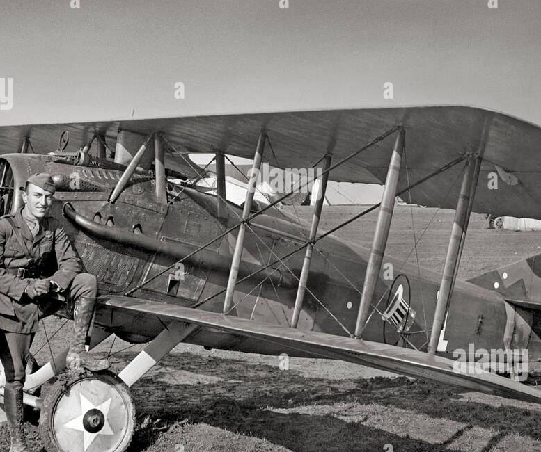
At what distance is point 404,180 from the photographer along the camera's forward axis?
7.46 metres

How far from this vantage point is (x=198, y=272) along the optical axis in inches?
251

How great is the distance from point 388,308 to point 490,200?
146 cm

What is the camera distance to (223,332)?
20.3ft

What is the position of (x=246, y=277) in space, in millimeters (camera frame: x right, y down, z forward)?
(-209, 454, 6592)

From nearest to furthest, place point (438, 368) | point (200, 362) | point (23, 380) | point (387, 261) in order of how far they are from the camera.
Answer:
1. point (438, 368)
2. point (23, 380)
3. point (387, 261)
4. point (200, 362)

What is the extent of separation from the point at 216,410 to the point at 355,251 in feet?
6.94

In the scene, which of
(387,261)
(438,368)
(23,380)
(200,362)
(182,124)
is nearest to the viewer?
(438,368)

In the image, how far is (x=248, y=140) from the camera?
6.62 metres

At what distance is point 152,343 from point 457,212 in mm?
2560

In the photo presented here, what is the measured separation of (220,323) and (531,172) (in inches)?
108

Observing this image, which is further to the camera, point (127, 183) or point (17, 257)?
point (127, 183)

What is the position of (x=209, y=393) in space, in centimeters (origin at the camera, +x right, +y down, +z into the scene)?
(-62, 170, 755)

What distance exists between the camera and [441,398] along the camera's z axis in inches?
301

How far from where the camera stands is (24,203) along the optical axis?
5.37 meters

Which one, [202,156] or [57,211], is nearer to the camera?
[57,211]

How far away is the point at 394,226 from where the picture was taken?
42.3 metres

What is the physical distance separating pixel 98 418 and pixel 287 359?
13.4ft

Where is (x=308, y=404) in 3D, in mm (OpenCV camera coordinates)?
(371, 1758, 7313)

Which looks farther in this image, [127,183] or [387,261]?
[387,261]

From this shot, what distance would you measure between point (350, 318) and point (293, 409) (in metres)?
1.02

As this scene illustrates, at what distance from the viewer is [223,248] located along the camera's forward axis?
21.4 feet

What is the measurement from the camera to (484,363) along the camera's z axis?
26.0 feet
